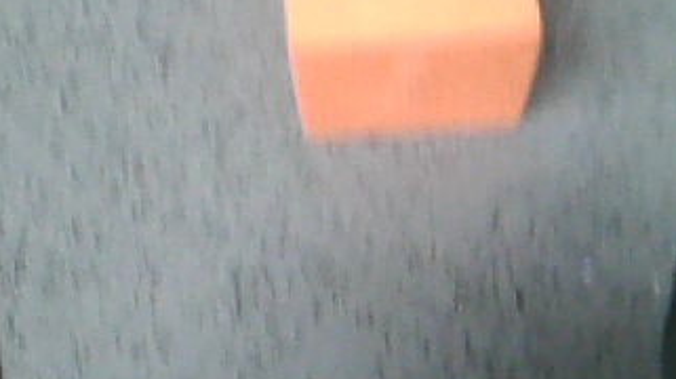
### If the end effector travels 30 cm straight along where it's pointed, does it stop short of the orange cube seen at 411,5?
no

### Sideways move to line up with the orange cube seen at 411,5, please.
right 1.5 cm

